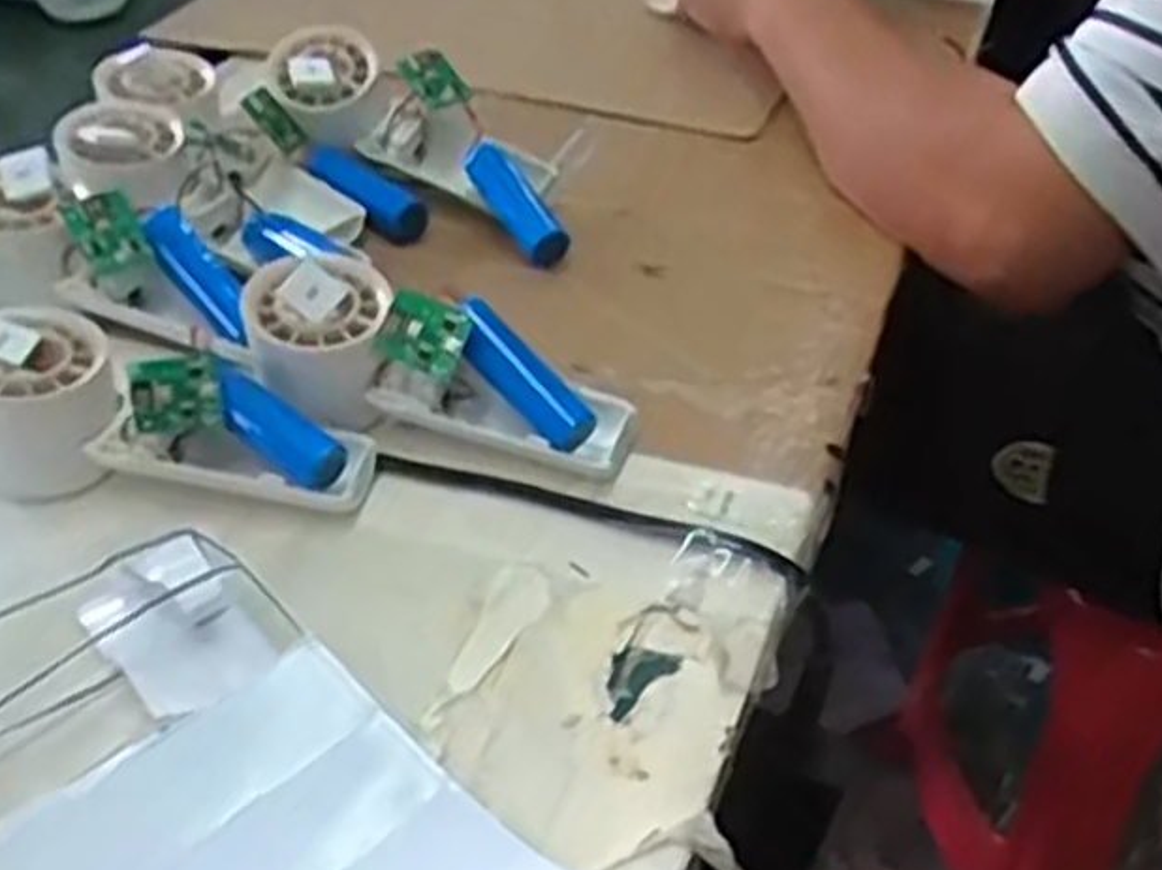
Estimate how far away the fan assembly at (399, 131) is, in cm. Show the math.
Edge pixels: (267, 64), (569, 236)
Real span ≈ 17.8 cm
Span in the image = √((569 − 267)² + (236 − 64)²) = 348 px
Focal length ≈ 1300 px
Distance from the camera = focal length × real span ÷ span in the image = 1300 × 17.8 ÷ 348 = 66.5 cm
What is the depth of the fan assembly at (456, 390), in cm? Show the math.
Edge pixels: (240, 312), (632, 425)
Real span ≈ 16.3 cm
Span in the image = √((632 − 240)² + (425 − 312)²) = 408 px
Distance from the camera = focal length × real span ÷ span in the image = 1300 × 16.3 ÷ 408 = 51.9 cm
